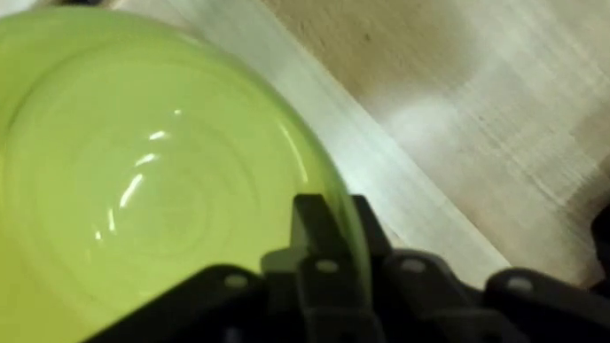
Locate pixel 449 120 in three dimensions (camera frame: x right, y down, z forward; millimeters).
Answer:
(60, -22, 283)

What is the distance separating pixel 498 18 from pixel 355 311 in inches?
7.79

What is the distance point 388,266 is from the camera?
134 mm

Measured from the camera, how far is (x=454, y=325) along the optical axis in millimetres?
105

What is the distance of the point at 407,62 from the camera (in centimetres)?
27.6

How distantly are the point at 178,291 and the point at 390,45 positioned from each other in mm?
183

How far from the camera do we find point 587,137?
0.287 metres

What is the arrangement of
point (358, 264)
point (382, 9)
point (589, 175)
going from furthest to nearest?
1. point (589, 175)
2. point (382, 9)
3. point (358, 264)

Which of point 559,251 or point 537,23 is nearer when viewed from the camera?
point 537,23

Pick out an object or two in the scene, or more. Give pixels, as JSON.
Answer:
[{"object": "yellow-green bowl", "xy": [131, 183]}]

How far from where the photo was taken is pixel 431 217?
0.964ft

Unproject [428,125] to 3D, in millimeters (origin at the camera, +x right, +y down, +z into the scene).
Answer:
(51, -19, 283)

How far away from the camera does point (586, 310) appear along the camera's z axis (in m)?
0.120

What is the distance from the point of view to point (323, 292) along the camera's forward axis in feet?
0.396

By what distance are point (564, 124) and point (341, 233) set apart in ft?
0.552

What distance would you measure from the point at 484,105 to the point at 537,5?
0.043 m

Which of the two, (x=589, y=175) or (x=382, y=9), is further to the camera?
(x=589, y=175)

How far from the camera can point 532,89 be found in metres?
0.281
